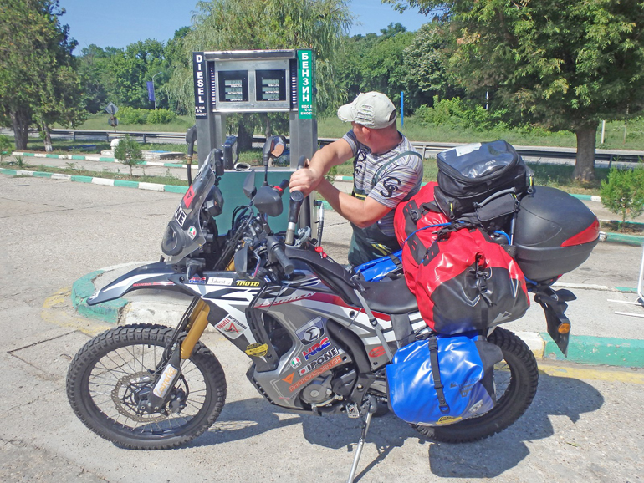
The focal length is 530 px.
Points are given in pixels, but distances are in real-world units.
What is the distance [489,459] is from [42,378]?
9.23ft

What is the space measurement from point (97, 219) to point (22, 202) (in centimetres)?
266

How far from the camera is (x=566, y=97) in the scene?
12.2m

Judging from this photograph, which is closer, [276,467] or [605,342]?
[276,467]

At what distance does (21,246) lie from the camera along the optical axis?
6.86m

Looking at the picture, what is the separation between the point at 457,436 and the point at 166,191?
10.6m

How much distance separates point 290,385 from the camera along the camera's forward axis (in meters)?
2.52

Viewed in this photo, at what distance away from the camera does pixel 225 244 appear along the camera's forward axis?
8.50 feet

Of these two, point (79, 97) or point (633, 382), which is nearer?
point (633, 382)

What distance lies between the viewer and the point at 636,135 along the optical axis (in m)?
28.4

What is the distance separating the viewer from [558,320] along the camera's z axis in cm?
255

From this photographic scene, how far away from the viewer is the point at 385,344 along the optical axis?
2498 mm

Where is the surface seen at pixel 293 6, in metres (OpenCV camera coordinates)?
(-0.94, -7.63, 17.19)

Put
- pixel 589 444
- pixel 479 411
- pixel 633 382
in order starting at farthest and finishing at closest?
pixel 633 382, pixel 589 444, pixel 479 411

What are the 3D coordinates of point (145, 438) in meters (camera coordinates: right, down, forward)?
(-0.91, 1.02, 2.74)

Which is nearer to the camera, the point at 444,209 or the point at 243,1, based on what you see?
the point at 444,209

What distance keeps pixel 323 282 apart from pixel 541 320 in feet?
8.45

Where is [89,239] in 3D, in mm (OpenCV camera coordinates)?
(-3202, -29, 7289)

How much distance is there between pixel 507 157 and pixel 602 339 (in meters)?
2.13

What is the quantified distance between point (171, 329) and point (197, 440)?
70 centimetres

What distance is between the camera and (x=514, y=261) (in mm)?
2361

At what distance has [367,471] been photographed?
2.62 metres

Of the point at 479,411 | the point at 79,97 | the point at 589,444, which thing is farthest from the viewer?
the point at 79,97
